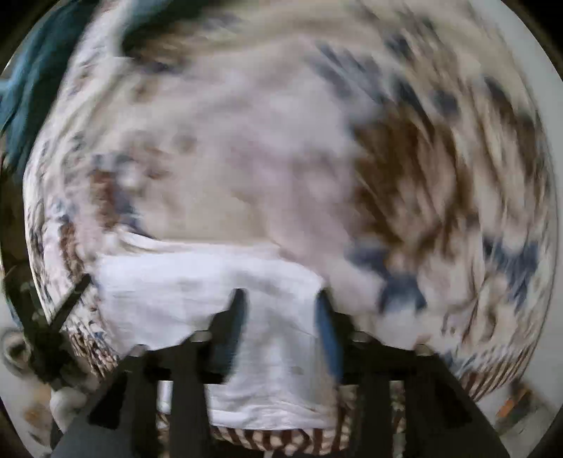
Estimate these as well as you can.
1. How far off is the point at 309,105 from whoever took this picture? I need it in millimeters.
Close to 177 mm.
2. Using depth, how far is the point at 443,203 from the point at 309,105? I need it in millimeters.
Close to 161 mm.
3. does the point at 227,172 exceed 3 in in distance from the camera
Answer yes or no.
Yes.
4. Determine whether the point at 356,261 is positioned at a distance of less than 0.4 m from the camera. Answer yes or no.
Yes.
